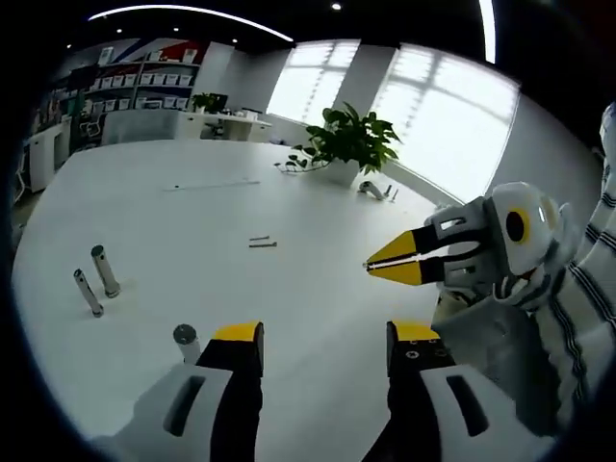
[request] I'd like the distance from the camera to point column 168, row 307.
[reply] The camera sees point column 168, row 307 at a depth of 17.7 cm.
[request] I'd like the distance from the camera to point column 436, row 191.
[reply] The camera sees point column 436, row 191 at a depth of 205.3 cm.
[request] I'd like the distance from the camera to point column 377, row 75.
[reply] The camera sees point column 377, row 75 at a depth of 208.8 cm.
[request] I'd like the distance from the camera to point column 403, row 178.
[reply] The camera sees point column 403, row 178 at a depth of 224.2 cm.
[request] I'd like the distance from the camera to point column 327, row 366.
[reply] The camera sees point column 327, row 366 at a depth of 19.9 cm.
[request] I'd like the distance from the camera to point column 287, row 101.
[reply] The camera sees point column 287, row 101 at a depth of 323.9 cm.
